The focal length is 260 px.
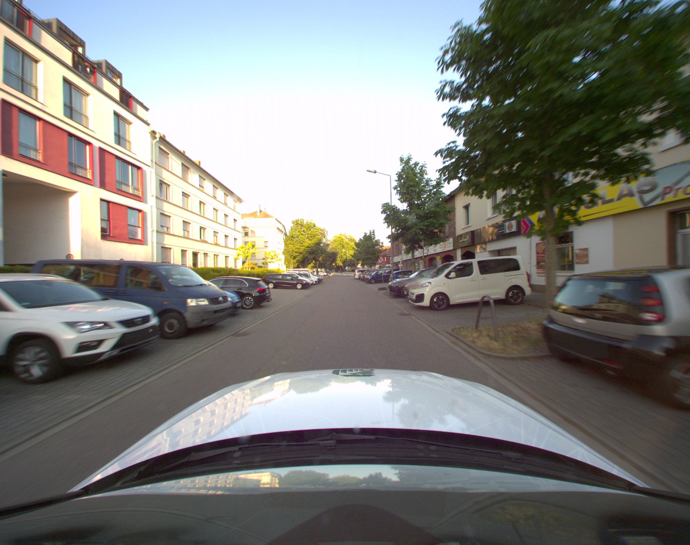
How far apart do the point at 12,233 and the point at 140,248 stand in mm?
6325

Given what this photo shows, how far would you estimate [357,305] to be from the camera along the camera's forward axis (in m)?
11.9

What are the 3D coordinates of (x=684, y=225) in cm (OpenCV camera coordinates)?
(947, -127, 730)

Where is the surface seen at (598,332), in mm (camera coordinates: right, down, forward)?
(3154, 775, 3282)

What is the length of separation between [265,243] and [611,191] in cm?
6828

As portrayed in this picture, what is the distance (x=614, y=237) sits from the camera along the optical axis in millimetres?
8936

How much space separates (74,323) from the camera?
4.02 m

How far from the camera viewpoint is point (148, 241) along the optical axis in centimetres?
2194

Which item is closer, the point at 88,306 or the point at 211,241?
the point at 88,306

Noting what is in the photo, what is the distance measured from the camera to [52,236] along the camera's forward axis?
16.2 m

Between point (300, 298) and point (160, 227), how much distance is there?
17.7 m

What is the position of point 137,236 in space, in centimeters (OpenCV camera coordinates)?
(-1727, -279, 2103)

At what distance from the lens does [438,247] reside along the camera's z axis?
26042mm

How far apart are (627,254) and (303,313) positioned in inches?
443

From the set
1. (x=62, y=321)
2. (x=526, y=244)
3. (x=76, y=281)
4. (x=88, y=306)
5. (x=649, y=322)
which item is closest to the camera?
(x=649, y=322)

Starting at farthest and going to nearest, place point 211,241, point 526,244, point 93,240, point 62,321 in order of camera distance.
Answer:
point 211,241 > point 93,240 > point 526,244 > point 62,321

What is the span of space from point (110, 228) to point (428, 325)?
75.3 ft

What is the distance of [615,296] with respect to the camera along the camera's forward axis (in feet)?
10.4

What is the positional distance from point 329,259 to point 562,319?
61.8 metres

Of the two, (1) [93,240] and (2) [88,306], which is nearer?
(2) [88,306]

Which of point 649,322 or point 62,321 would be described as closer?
point 649,322

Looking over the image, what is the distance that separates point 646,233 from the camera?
793 centimetres

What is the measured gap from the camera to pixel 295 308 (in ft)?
38.7
